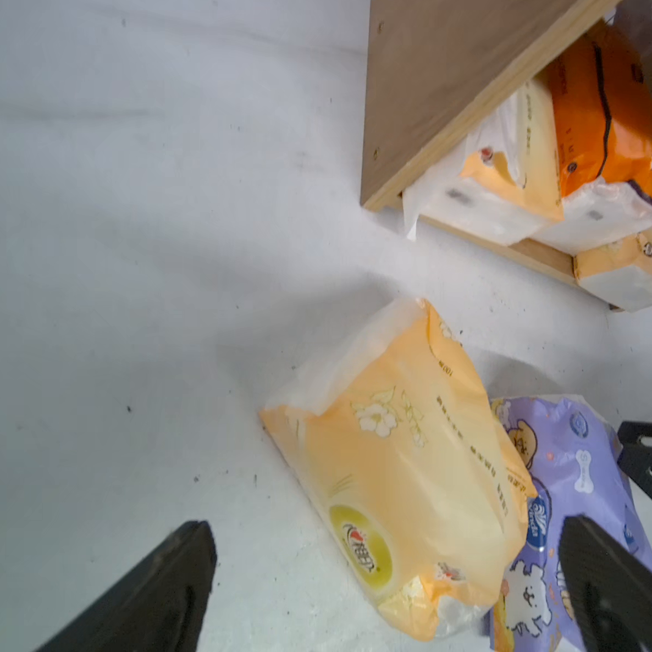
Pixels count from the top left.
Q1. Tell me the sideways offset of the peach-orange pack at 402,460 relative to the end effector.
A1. right by 1.2 centimeters

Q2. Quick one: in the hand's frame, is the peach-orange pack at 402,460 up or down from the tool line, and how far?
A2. down by 2.1 centimeters

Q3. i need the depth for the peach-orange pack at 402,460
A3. 14.3 centimeters

